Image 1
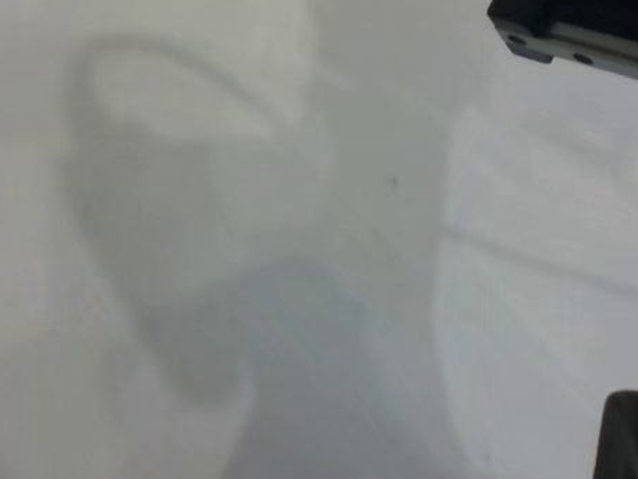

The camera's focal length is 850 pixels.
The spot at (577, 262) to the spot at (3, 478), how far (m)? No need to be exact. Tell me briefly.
About 0.21 m.

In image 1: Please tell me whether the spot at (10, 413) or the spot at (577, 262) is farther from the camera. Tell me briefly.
The spot at (577, 262), it's more distant.

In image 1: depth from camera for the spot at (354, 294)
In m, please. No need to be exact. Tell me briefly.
0.26 m, roughly.

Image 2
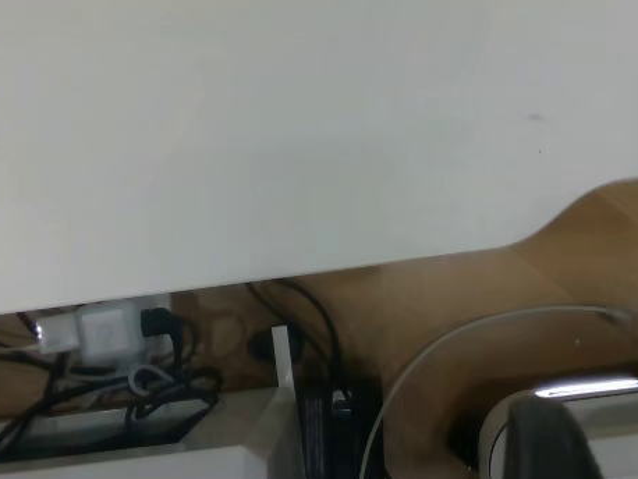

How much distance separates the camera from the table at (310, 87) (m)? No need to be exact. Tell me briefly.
Around 0.42 m.

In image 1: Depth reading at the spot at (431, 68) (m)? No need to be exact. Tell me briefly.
It's roughly 0.32 m from the lens.

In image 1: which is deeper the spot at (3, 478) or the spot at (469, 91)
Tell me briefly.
The spot at (469, 91), I'd say.

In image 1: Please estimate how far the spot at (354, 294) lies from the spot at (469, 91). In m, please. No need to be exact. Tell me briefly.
About 0.11 m apart.

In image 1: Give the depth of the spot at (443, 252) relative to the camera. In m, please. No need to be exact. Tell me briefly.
It's roughly 0.28 m from the lens.

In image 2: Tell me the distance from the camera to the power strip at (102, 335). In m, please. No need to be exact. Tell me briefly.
Looks like 1.14 m.

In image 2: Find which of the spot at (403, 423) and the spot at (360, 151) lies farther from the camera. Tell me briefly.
I'd go with the spot at (403, 423).

